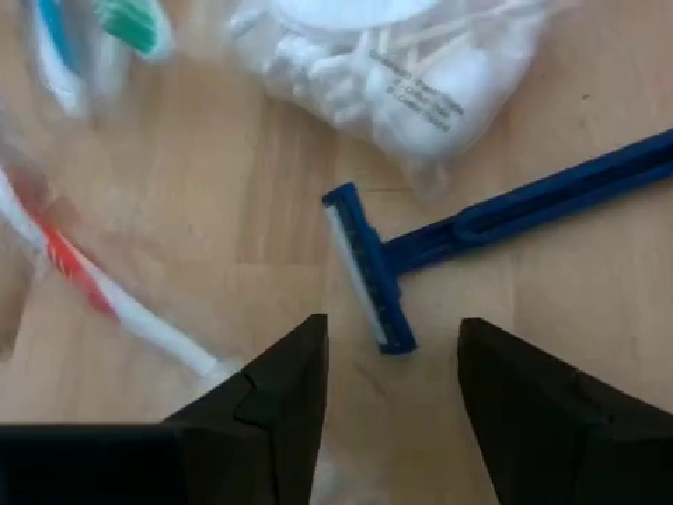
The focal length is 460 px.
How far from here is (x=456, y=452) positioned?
0.10 metres

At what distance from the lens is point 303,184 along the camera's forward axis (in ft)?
0.41

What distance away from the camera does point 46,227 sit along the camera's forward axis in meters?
0.14

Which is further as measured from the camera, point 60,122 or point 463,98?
point 60,122

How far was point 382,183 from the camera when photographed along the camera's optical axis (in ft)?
0.40

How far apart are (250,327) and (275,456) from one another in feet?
0.20

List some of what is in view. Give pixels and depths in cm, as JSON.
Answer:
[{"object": "dark blue razor", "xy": [379, 286], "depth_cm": 10.7}, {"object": "red-striped toothbrush", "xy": [66, 260], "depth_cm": 13.5}, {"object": "sachet", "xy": [386, 63], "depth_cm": 10.8}]

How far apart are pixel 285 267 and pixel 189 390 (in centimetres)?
4.0

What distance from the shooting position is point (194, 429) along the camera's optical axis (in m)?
0.04

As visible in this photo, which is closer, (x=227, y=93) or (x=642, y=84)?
(x=642, y=84)

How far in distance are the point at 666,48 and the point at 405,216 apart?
7.9cm

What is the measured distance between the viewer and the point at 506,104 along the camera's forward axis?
4.67 inches

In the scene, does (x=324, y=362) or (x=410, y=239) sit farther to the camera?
(x=410, y=239)

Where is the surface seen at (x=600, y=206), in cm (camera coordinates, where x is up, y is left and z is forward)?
(1.1, -6.3, 10.7)

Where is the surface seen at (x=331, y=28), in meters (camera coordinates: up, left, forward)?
(0.055, 0.001, 0.113)

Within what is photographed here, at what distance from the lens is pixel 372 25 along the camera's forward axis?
0.11 metres

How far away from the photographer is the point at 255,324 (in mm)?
119
